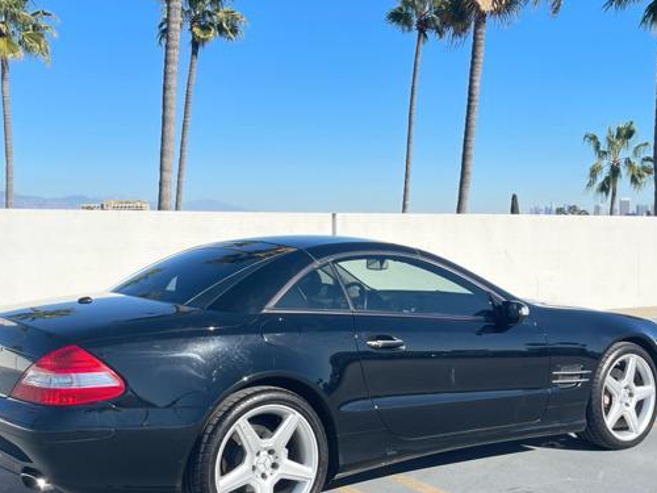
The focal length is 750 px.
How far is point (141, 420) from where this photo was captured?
332 centimetres

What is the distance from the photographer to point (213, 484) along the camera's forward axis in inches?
136

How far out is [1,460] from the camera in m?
3.49

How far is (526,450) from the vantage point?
205 inches

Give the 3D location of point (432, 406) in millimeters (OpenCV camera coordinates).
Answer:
(588, 902, 4176)

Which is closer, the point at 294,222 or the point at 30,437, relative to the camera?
the point at 30,437

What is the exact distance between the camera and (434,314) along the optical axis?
4422mm

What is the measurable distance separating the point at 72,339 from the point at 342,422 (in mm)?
1404

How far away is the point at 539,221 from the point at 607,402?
892 cm

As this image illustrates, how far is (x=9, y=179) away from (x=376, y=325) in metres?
27.1

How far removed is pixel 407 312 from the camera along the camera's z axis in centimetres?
435

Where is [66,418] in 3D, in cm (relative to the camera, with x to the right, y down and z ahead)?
(-114, 75, 323)

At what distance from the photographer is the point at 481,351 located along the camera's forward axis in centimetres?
441

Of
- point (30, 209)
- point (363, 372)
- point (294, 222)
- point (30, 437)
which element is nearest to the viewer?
point (30, 437)

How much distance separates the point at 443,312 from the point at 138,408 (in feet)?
6.55

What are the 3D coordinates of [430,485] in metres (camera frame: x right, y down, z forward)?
(0.61, 1.44, 4.45)

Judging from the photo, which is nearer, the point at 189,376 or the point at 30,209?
the point at 189,376

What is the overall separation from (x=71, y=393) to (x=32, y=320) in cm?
63

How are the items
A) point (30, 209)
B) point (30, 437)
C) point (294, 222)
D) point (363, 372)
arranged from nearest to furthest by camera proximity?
point (30, 437) < point (363, 372) < point (30, 209) < point (294, 222)

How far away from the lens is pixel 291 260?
4132 mm

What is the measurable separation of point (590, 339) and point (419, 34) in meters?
25.0

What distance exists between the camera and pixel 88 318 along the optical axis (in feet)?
12.0

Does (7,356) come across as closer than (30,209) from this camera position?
Yes
